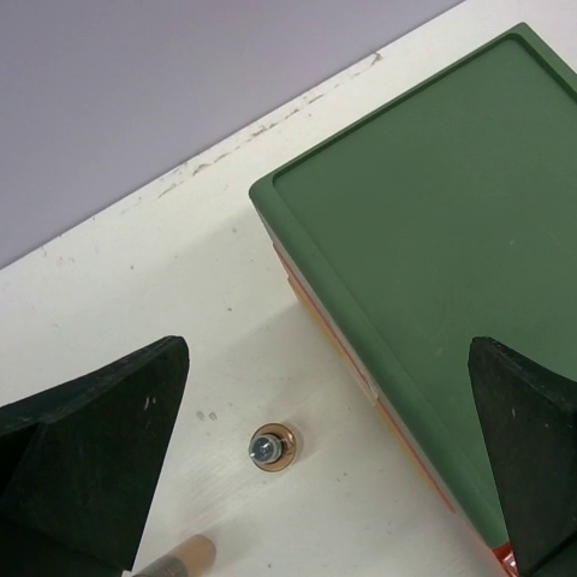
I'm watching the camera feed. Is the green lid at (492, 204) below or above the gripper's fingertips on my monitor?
Above
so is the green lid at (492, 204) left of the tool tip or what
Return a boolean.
False
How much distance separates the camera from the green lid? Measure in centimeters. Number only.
23.0
